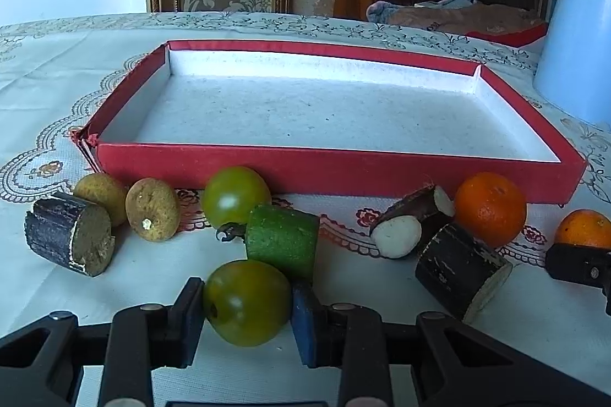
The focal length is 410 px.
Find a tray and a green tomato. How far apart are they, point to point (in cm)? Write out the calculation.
Tray: at (322, 119), depth ~ 31.0 cm
Green tomato: at (246, 295), depth ~ 13.6 cm
Offset in the image plane ~ 10.7 cm
Depth offset = 31.0 - 13.6 = 17.4 cm
Straight-line distance = sqrt(offset in the image plane**2 + depth offset**2) = sqrt(10.7**2 + 17.4**2) = 20.4 cm
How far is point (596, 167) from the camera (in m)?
0.270
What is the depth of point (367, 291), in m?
0.177
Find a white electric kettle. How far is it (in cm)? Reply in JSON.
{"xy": [585, 39], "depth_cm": 32.4}
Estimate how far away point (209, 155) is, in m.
0.210
